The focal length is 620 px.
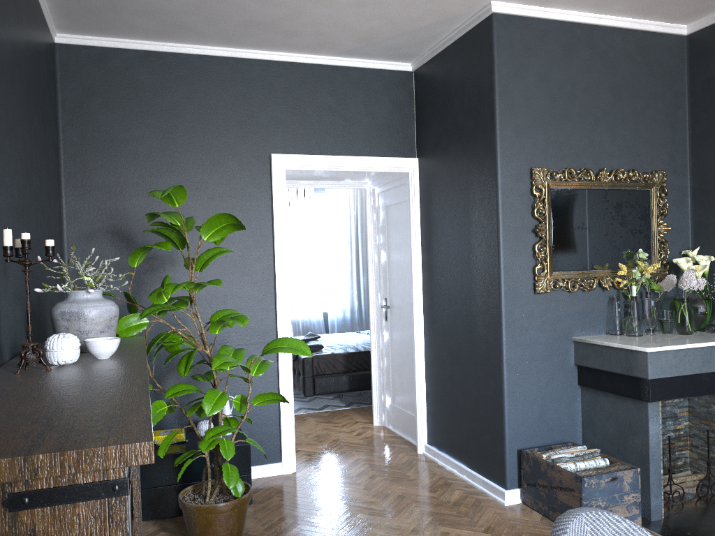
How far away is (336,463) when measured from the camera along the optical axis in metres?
4.60

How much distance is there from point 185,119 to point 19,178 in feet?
5.78

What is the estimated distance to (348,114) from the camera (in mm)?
4589

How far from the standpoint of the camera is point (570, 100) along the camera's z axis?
388cm

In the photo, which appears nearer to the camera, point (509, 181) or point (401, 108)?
point (509, 181)

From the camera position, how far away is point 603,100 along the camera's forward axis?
3.96 m

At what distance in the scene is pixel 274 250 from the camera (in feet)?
14.4

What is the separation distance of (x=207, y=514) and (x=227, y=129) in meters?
2.53

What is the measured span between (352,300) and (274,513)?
5794 millimetres

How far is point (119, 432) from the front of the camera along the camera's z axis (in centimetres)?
112

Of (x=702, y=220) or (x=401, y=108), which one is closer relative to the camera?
(x=702, y=220)

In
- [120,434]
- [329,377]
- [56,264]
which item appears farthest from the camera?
[329,377]

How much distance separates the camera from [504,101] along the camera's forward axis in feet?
12.2

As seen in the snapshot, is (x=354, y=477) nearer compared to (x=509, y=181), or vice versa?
(x=509, y=181)

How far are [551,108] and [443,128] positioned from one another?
2.56 feet

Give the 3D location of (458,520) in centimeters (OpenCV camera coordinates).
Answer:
(57, 138, 351)

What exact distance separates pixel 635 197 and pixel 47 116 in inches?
142

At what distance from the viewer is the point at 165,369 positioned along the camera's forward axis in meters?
4.17

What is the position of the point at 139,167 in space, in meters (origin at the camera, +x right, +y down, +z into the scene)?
(-1.45, -0.74, 4.11)

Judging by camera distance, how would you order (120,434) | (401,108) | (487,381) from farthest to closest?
(401,108) → (487,381) → (120,434)

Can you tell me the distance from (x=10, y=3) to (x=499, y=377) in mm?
3125

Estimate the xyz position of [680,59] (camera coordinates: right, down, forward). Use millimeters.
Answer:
(2176, -1471, 4172)

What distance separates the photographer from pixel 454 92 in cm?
417
